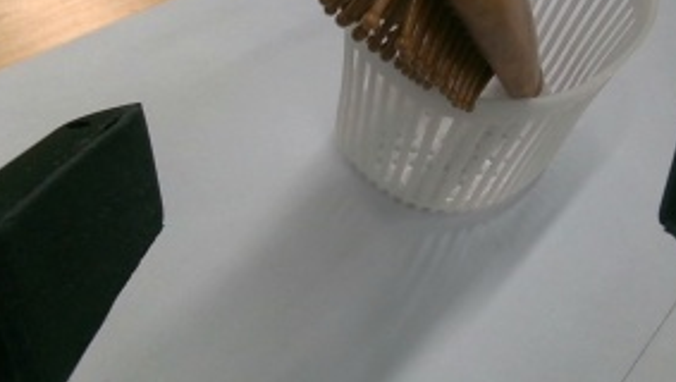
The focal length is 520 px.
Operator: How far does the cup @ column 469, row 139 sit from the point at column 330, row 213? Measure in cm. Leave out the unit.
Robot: 8.0
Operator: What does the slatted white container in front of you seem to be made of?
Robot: White plastic
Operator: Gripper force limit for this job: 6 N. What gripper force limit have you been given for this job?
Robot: 6 N
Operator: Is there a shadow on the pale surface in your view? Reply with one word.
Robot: Yes
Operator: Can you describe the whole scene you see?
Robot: A white slatted basket stands on a pale, flat surface, with a brown object made of many thin rods and a thicker brown piece at its rim. Dark gripper fingers show at the left and right edges, and a bit of wood-toned surface is visible in the top left corner. Soft shadows fall across the pale surface below the basket.
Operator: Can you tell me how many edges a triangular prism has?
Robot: Nine edges
